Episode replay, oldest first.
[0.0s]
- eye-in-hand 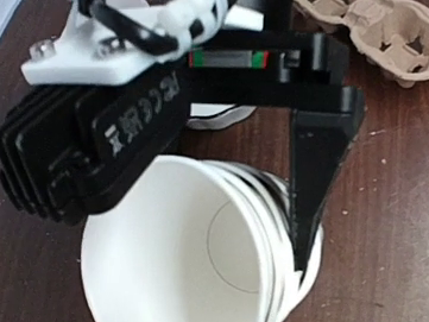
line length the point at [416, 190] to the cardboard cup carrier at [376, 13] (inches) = 8
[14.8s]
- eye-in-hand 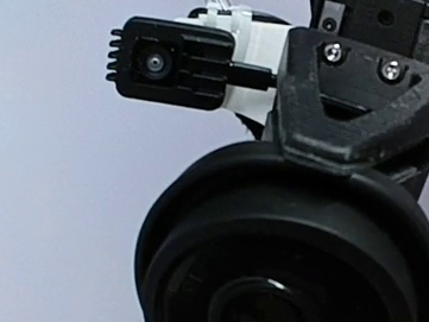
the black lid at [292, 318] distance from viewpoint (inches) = 3
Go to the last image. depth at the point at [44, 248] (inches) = 21
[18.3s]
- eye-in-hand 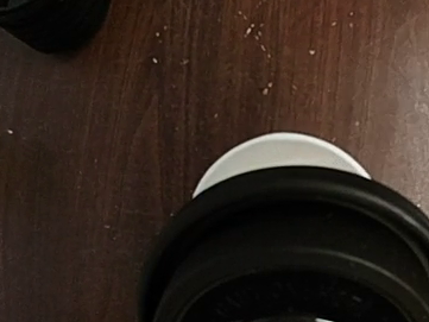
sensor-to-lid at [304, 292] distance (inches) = 3
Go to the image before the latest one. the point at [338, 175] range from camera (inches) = 3
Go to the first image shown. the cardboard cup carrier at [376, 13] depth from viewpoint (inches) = 15
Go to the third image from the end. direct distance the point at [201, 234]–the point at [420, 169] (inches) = 9
